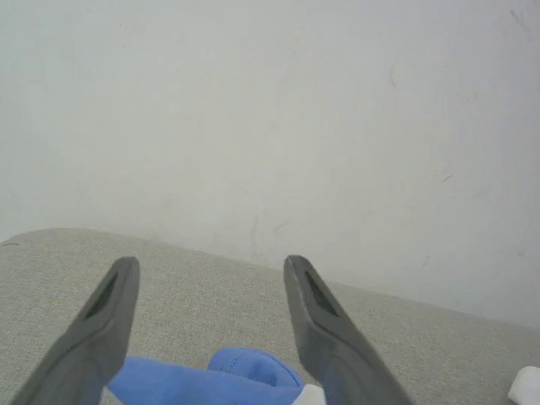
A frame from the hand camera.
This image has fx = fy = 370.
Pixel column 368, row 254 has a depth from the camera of 591 millimeters.
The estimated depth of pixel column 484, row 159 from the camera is 526 millimeters.
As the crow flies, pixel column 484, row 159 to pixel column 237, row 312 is 395 millimeters.
